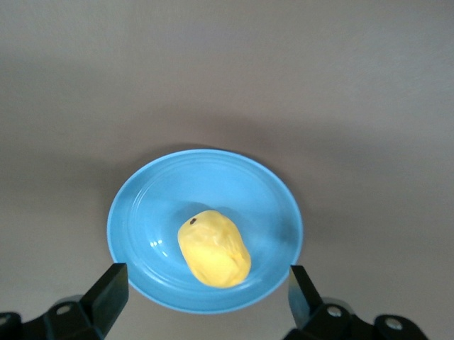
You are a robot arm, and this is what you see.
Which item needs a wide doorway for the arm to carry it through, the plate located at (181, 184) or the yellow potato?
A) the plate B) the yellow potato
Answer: A) the plate
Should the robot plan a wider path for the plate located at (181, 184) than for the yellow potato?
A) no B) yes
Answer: B) yes
